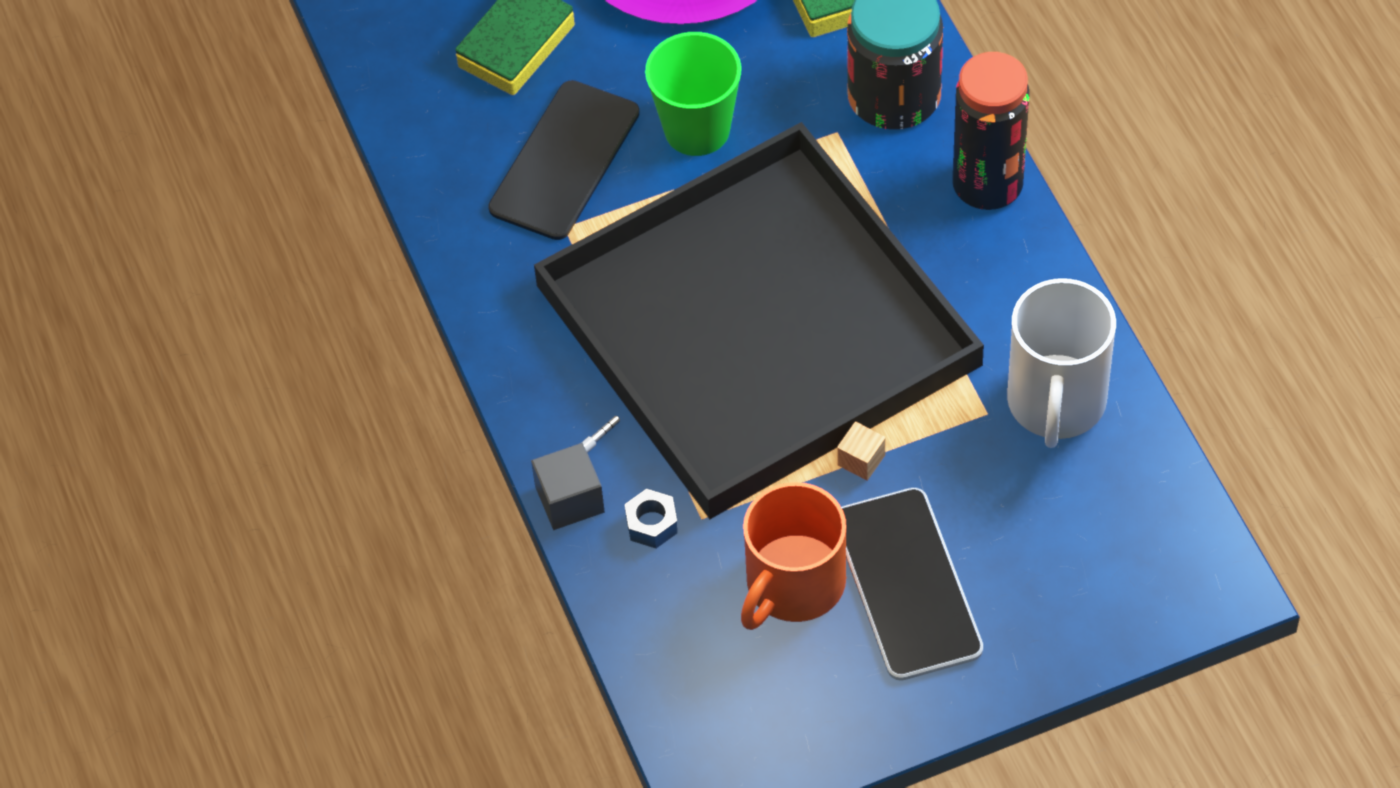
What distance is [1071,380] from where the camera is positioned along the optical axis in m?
2.73

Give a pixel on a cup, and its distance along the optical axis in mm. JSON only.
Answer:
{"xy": [694, 90], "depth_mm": 2986}

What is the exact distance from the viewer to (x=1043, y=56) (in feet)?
13.16

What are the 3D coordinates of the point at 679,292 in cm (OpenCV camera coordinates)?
(-1.7, -8.5, 289.4)

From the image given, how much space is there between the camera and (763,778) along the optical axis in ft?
8.71

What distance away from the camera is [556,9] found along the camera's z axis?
303.1cm

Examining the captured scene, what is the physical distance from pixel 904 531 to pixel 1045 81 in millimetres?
1344

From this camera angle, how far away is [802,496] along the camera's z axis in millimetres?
2710

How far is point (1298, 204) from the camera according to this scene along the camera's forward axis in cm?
388.6

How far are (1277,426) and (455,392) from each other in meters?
0.90

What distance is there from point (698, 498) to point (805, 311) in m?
0.20

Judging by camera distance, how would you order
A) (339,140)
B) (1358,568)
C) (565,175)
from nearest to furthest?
1. (565,175)
2. (1358,568)
3. (339,140)

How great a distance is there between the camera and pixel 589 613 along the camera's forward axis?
2737mm

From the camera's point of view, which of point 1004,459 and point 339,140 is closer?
point 1004,459

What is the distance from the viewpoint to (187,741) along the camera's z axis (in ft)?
11.74

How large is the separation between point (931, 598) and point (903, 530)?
65 mm

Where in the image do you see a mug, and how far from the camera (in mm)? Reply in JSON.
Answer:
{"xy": [1060, 359], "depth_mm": 2842}

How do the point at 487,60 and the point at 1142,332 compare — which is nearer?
the point at 487,60

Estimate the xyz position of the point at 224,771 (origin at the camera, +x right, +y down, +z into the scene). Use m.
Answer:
(-0.490, 0.389, 3.559)
